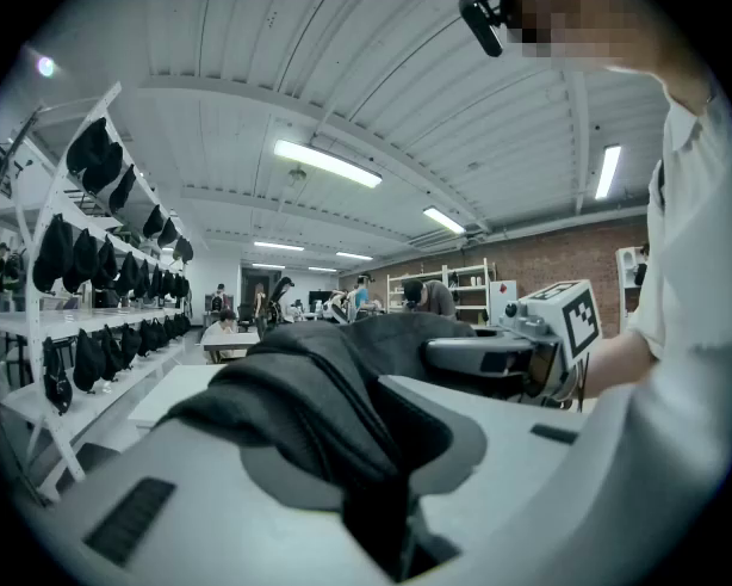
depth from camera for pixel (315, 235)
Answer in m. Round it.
Somewhere near 4.40 m.
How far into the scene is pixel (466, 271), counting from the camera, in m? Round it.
3.68 m or so.
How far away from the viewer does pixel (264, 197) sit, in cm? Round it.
It's 259 cm away.
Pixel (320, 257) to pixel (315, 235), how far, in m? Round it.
The distance is about 0.99 m.
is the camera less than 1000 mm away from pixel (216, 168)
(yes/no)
no
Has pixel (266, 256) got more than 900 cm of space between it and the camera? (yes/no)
no
